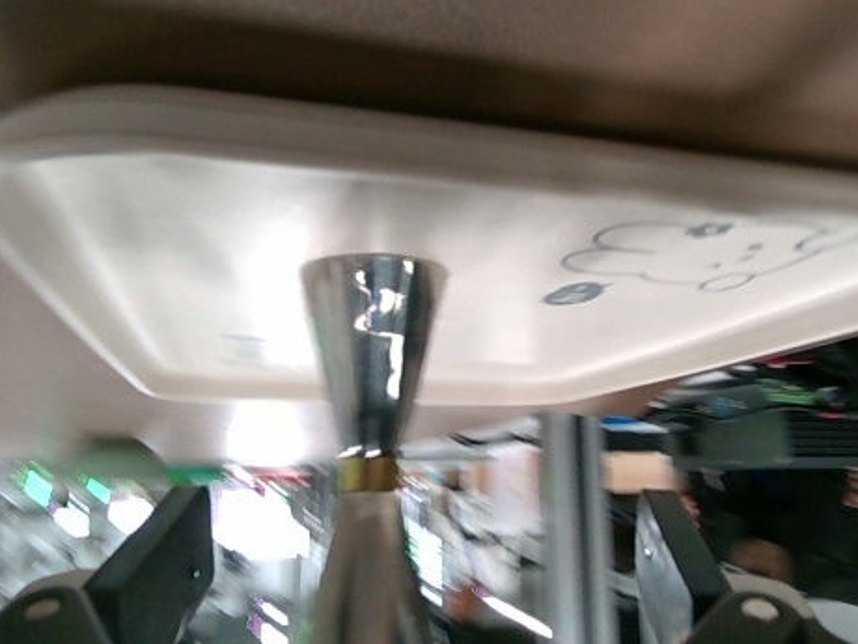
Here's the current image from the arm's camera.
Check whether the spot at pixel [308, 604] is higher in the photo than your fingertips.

no

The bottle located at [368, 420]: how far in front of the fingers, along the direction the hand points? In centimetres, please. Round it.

4

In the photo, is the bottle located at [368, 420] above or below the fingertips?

above

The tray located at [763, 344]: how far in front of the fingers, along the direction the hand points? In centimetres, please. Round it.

9

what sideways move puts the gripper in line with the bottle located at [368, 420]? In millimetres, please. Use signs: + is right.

-18

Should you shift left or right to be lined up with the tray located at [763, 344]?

right

